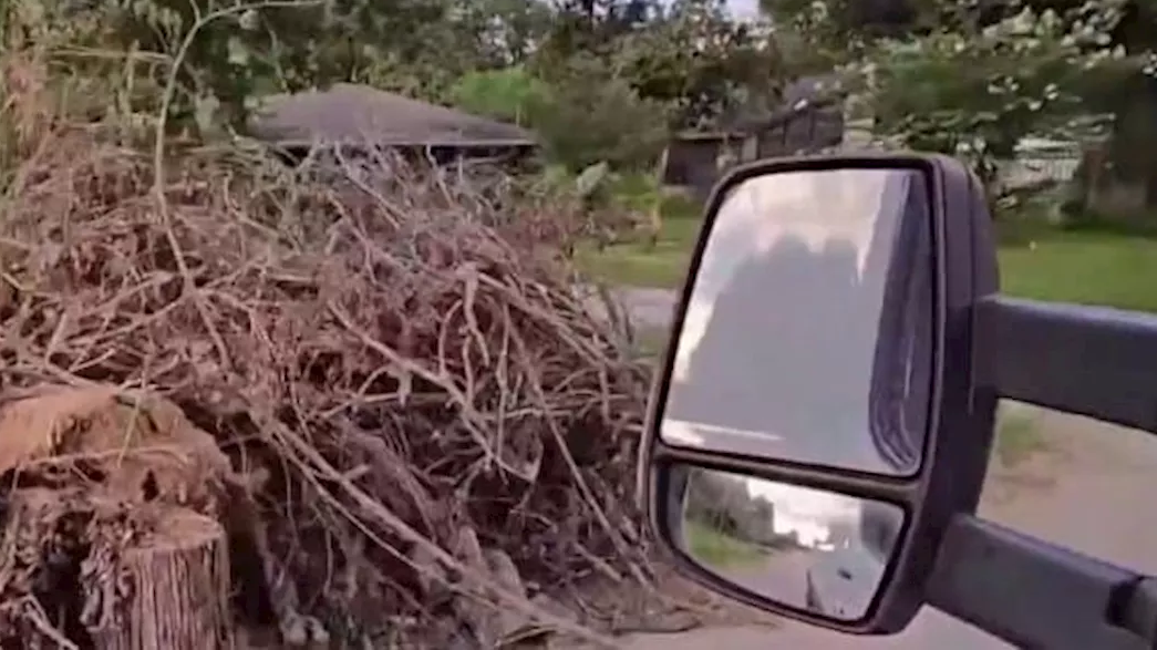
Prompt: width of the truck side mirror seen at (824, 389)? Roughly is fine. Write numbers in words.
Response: Twenty-five centimetres

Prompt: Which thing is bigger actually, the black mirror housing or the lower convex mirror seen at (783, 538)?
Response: The black mirror housing

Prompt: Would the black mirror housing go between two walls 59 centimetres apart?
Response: Yes

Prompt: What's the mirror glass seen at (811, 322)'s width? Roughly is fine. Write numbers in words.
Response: Nineteen centimetres

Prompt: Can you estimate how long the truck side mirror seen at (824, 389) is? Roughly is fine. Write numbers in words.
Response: Thirty-six centimetres

